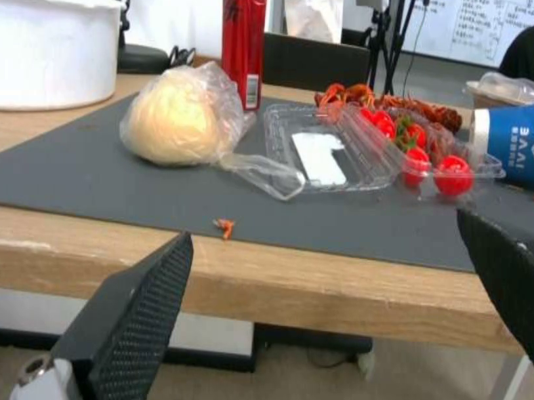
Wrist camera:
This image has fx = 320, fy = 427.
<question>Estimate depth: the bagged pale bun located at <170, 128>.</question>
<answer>26.0 cm</answer>
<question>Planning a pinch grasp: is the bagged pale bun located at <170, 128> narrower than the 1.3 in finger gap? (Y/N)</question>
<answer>N</answer>
